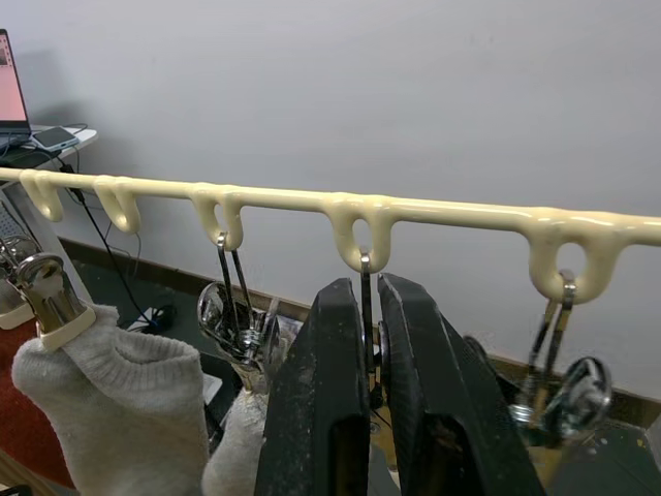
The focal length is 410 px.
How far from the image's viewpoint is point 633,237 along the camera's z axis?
3.84 inches

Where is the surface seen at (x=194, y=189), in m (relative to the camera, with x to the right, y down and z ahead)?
(-0.047, -0.019, 0.140)

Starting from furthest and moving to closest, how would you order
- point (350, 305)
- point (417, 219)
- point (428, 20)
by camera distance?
point (428, 20), point (417, 219), point (350, 305)

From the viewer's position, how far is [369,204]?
114 mm

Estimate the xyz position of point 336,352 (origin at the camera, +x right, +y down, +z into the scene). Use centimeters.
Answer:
(0.1, 1.9, 7.0)

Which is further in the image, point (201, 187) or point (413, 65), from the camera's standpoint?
point (413, 65)

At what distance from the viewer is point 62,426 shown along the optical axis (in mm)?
199

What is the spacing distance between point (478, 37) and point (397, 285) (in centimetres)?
67.3

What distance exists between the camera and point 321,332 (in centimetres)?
7.5

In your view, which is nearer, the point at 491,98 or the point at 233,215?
the point at 233,215

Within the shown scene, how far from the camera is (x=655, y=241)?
97mm

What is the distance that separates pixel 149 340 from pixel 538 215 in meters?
0.190

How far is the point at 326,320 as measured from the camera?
0.253 ft

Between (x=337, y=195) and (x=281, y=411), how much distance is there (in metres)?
0.071

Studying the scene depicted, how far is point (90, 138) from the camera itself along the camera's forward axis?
3.097ft

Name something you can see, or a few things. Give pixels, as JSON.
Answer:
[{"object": "metal clip", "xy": [367, 310]}]

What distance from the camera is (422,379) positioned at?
64mm

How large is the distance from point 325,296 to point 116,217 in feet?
0.398
